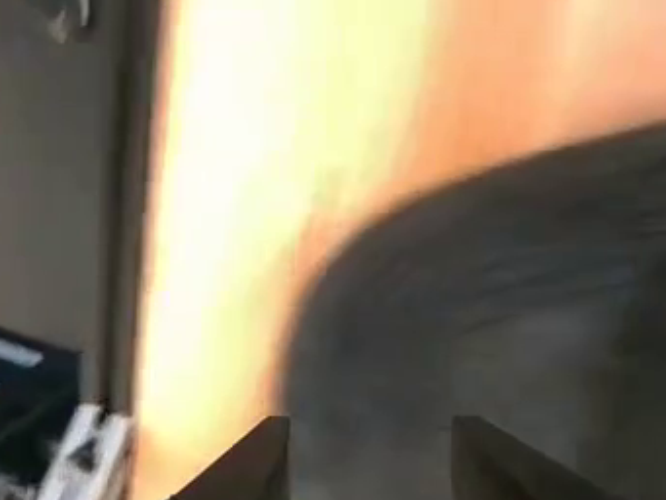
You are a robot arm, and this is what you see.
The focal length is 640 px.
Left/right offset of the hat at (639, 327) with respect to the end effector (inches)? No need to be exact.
3 to the right
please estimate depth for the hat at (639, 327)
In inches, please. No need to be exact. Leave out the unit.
6
